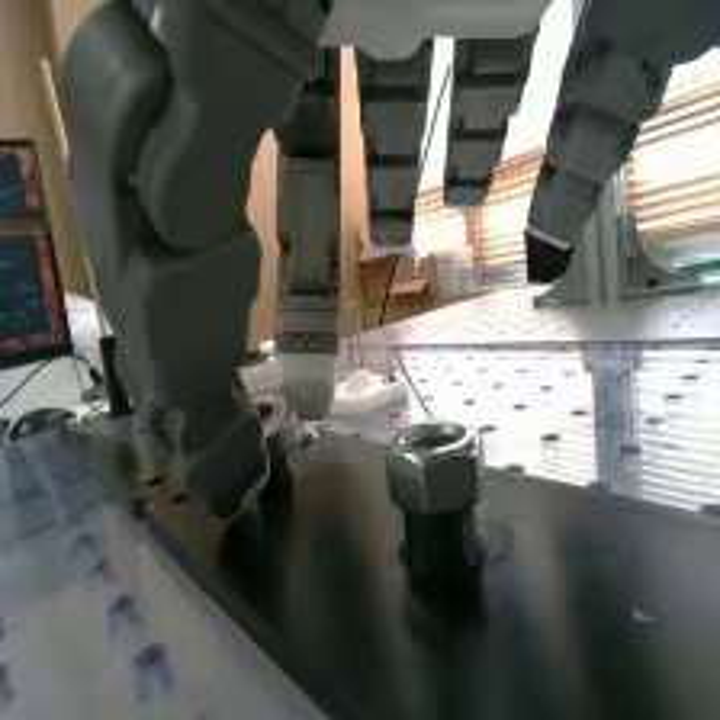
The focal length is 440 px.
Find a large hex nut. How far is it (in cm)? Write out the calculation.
Pixel: (432, 467)
Edge pixels: (387, 467), (480, 467)
Span in the image = 480 − 387 = 93 px
Actual span ≈ 1.8 cm
Depth = focal length × actual span ÷ span in the image = 440 × 1.8 ÷ 93 = 8.5 cm
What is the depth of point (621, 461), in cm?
12.7
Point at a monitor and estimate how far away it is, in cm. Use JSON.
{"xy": [33, 319], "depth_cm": 82.9}
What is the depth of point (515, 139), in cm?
261.5
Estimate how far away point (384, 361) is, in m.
0.35
